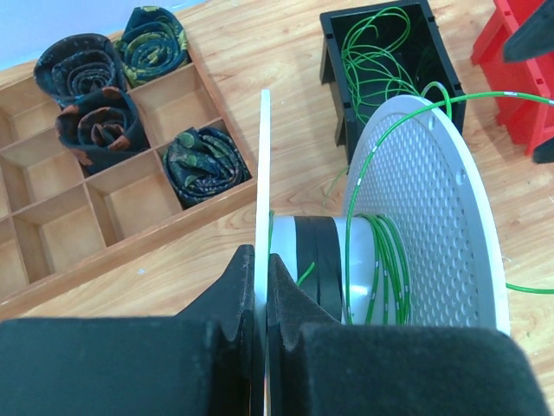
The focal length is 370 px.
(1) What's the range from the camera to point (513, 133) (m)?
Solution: Point (513, 133) has a depth from the camera of 0.439 meters.
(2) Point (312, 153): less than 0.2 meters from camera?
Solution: No.
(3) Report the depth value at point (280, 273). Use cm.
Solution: Along the camera's viewing axis, point (280, 273) is 11.4 centimeters out.
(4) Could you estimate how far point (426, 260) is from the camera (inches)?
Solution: The range from the camera to point (426, 260) is 5.5 inches.
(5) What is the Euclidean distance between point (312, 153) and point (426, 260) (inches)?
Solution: Going straight from point (312, 153) to point (426, 260) covers 12.7 inches.
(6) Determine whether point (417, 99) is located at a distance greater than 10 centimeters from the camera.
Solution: Yes.
